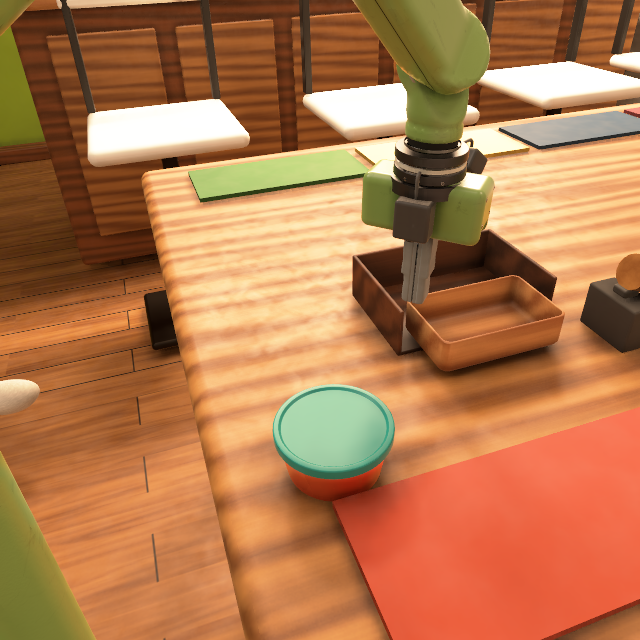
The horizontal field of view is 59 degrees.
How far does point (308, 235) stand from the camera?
0.90 m

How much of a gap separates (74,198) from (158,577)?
1534 mm

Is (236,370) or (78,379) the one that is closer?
(236,370)

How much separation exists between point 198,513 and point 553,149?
117.8 centimetres

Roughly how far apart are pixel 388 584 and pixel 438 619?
4.0cm

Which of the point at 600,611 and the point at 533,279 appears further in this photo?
the point at 533,279

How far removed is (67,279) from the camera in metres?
2.40

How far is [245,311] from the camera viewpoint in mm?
722

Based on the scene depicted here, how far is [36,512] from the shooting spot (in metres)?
1.43

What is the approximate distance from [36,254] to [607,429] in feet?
8.62

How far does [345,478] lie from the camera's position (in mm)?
446

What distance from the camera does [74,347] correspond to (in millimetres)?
1996

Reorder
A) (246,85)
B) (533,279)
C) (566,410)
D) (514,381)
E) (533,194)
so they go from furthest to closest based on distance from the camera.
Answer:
(246,85)
(533,194)
(533,279)
(514,381)
(566,410)

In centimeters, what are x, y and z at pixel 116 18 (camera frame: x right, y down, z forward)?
(-69.9, -103.5, 194.3)

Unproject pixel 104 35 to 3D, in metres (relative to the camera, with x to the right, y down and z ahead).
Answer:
(-0.741, -0.978, 1.946)

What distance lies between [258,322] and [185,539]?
0.87 meters

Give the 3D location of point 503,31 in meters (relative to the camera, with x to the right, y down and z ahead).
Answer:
(0.781, -1.227, 2.408)

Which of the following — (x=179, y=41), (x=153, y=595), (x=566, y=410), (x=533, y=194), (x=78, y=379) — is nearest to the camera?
(x=566, y=410)

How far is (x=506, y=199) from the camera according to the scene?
38.90 inches

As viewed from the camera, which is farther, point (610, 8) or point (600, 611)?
point (610, 8)

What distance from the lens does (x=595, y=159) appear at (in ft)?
3.74

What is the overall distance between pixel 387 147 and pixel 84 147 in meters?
1.39

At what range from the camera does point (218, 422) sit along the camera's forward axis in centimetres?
56.0
